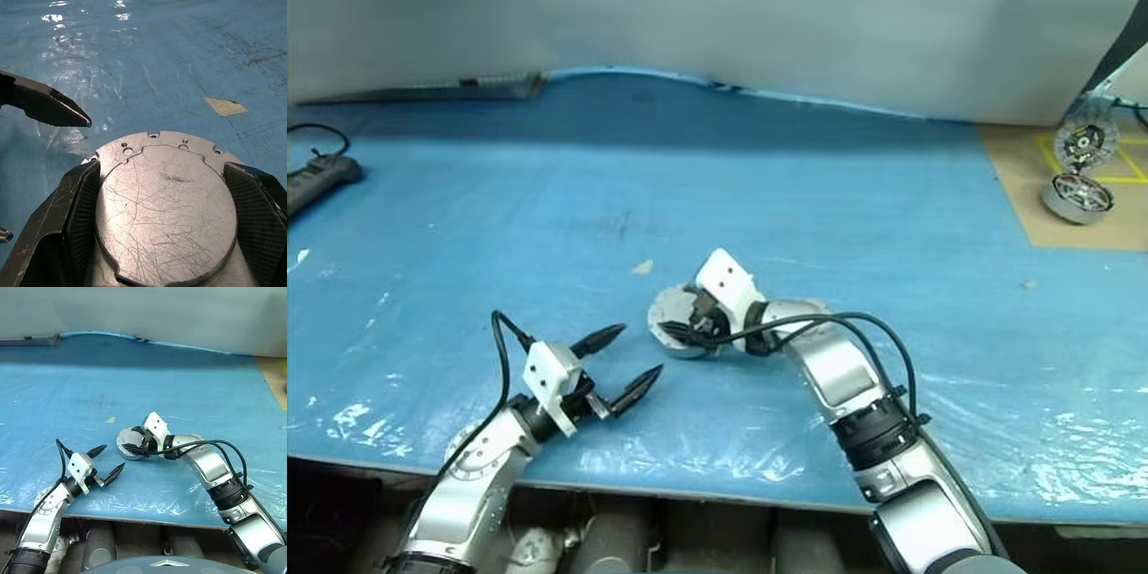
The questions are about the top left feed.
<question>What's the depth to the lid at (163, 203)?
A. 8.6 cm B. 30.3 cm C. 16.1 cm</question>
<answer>A</answer>
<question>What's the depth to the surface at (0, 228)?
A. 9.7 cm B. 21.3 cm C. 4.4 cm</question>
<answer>A</answer>
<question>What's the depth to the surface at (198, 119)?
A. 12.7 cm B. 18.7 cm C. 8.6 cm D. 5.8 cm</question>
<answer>B</answer>
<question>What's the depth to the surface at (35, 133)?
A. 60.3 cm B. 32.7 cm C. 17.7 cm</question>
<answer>C</answer>
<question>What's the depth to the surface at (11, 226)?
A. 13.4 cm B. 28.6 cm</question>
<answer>A</answer>
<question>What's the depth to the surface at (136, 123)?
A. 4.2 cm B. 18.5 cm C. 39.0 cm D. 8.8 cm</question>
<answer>B</answer>
